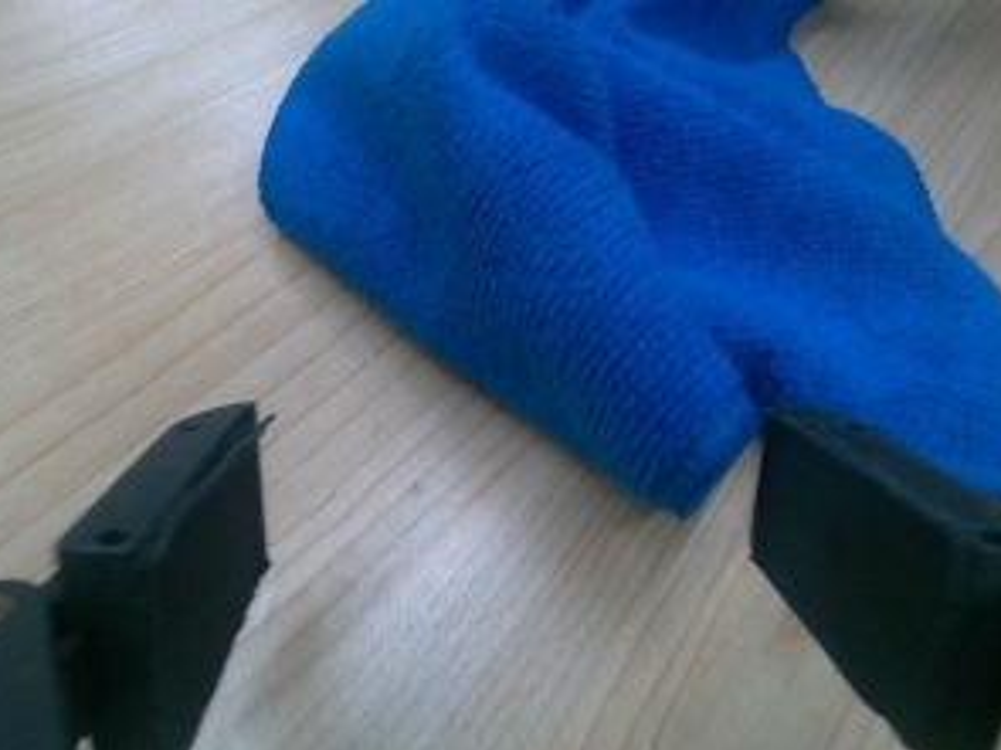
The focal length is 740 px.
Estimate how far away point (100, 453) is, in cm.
14.0
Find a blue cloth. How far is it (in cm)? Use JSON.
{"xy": [571, 174], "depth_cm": 12.8}
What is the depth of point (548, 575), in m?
0.13
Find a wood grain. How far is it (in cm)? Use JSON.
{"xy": [15, 283], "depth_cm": 16.3}
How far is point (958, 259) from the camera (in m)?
0.15
